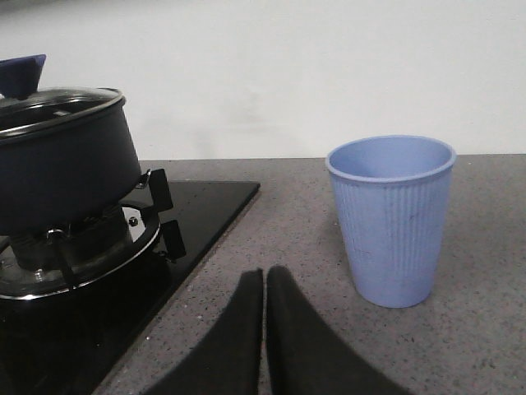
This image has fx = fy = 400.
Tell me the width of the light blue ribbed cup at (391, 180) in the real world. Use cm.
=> Approximately 6.7 cm.
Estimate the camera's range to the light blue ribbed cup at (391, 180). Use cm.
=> Approximately 23.0 cm.
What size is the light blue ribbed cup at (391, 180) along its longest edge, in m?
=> Approximately 0.121 m.
